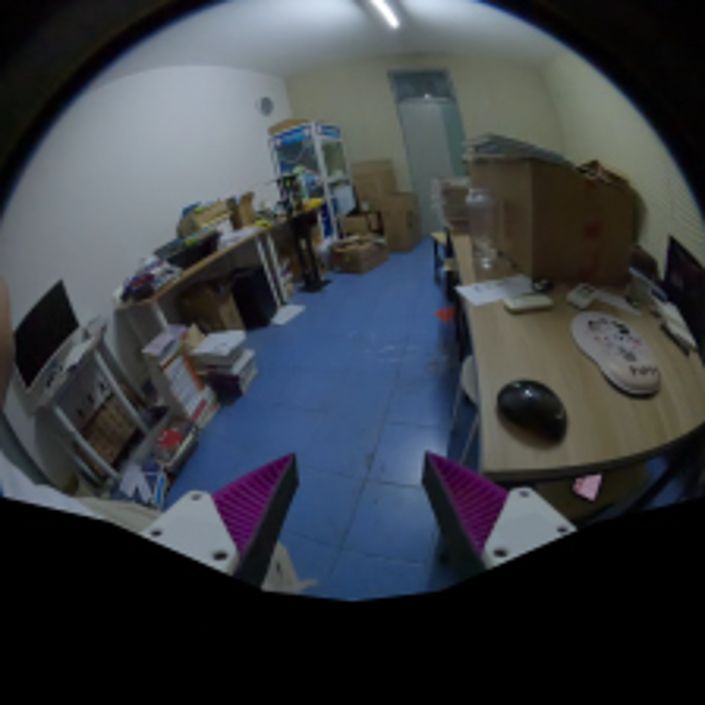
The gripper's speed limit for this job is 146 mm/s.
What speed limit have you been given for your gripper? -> 146 mm/s
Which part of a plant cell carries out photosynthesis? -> The chloroplast
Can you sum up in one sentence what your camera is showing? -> I see a cluttered office or workroom with a blue floor, desks along both sides, cardboard boxes and a door at the far end, with my two gripper fingers at the bottom.
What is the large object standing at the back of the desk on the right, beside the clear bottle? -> It is a large brown cardboard box.
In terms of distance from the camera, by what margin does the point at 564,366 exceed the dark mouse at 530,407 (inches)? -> 2.7 in
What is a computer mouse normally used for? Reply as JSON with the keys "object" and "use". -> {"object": "computer mouse", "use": "moving the pointer and clicking on a computer screen"}
